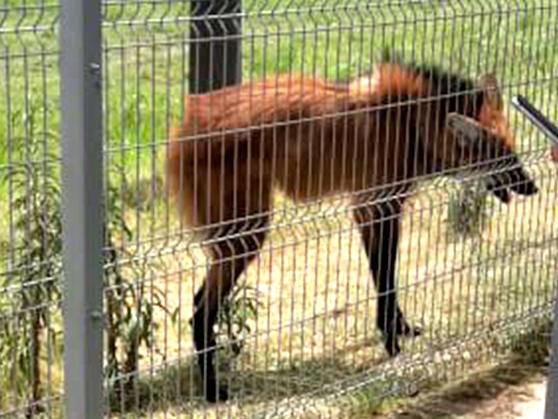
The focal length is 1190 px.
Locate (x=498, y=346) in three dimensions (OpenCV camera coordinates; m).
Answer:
(1.00, 0.63, 5.50)

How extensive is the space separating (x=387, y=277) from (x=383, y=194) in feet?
1.43

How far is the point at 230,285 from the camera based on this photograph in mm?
4396

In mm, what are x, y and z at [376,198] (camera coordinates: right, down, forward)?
(386, -44, 4745)

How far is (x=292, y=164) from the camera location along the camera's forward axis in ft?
14.5

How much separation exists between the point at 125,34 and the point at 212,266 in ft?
3.67

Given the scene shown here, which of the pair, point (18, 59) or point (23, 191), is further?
point (23, 191)

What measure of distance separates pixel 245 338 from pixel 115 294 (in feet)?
1.73

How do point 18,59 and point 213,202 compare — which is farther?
point 213,202

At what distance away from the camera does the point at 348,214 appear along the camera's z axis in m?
4.67

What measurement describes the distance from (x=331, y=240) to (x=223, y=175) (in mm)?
900

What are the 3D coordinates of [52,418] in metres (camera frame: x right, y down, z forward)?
(-0.79, 0.72, 4.10)

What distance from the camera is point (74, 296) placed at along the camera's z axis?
3.44 metres

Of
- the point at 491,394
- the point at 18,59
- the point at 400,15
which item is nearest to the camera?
the point at 18,59

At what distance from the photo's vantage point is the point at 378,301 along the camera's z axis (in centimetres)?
516

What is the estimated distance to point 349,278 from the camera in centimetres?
514

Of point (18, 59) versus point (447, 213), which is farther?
point (447, 213)

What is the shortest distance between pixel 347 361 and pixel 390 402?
0.30 metres

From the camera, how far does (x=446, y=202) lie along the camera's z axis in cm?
539

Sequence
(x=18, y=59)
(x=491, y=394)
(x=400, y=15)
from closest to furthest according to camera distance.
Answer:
(x=18, y=59)
(x=400, y=15)
(x=491, y=394)

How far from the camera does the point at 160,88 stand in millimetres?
4065

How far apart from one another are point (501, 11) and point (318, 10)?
3.77ft

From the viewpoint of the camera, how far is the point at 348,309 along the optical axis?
16.6 ft
